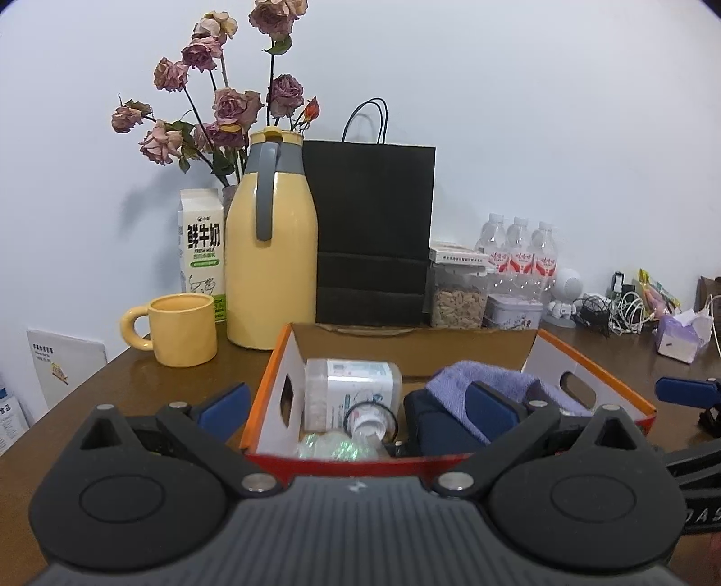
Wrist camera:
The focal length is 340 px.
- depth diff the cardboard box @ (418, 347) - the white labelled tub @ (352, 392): 0.122 metres
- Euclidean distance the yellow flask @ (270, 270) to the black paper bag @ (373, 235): 0.211 metres
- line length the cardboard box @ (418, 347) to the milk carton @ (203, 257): 0.375 metres
